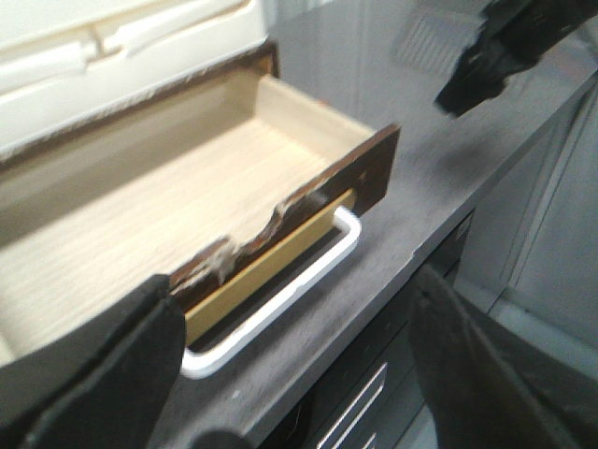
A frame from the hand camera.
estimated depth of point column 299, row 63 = 36 inches.
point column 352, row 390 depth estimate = 24 inches.
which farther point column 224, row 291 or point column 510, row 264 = Point column 510, row 264.
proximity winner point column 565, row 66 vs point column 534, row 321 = Point column 565, row 66.
